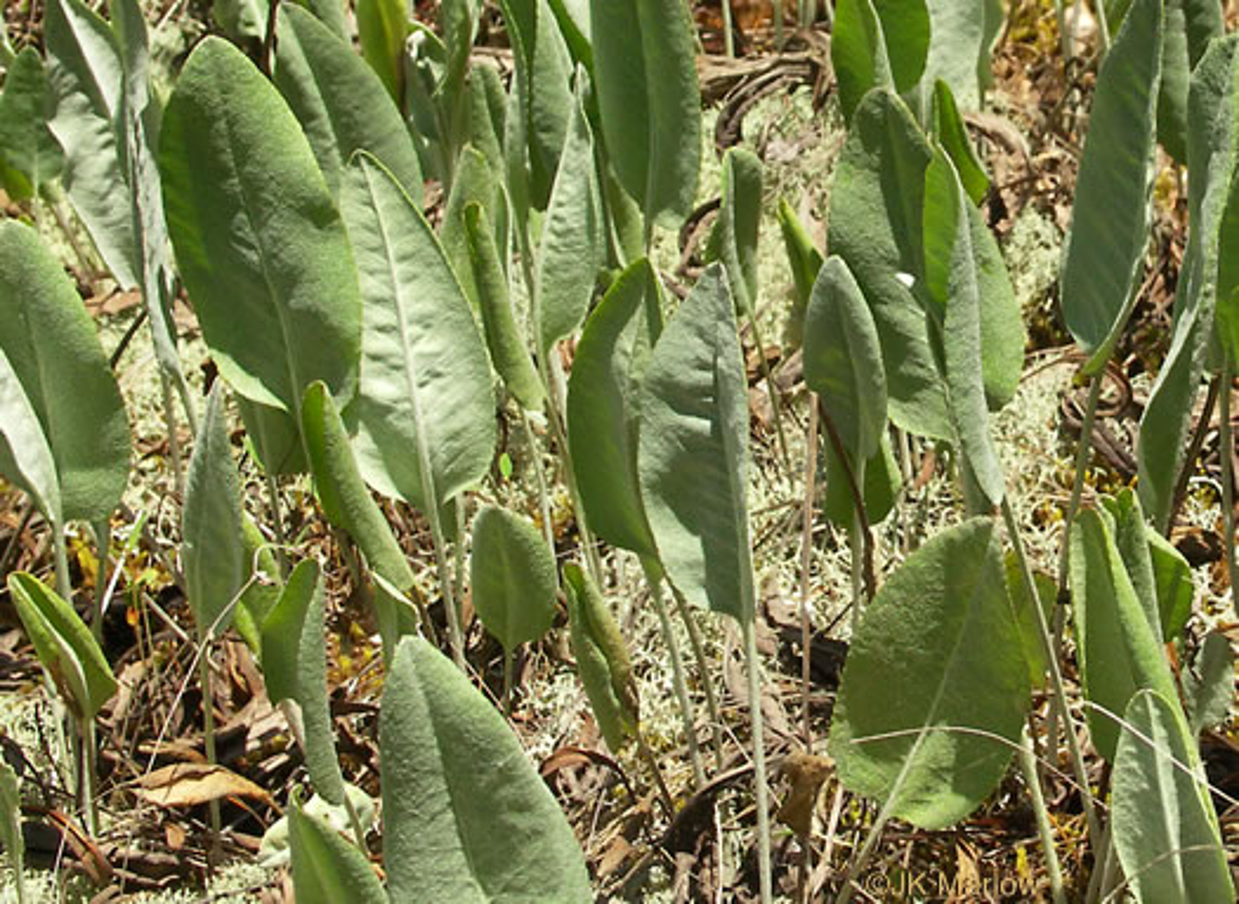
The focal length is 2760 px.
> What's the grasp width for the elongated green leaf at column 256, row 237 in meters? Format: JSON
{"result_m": 0.039}
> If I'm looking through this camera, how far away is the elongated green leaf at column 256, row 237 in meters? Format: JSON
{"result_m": 0.658}
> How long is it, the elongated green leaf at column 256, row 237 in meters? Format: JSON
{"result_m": 0.090}
